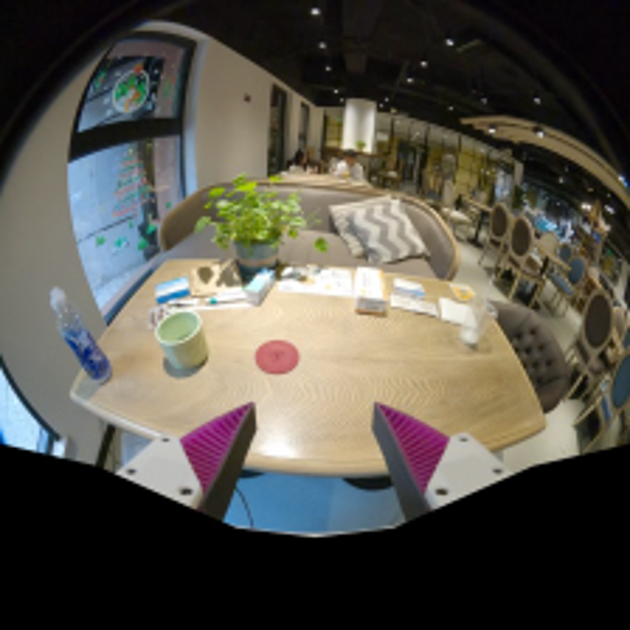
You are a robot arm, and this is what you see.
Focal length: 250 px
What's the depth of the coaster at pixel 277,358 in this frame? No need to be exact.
roughly 19 inches
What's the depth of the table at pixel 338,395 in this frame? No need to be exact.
roughly 17 inches
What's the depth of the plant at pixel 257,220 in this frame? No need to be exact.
roughly 24 inches
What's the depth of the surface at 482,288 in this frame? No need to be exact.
roughly 95 inches
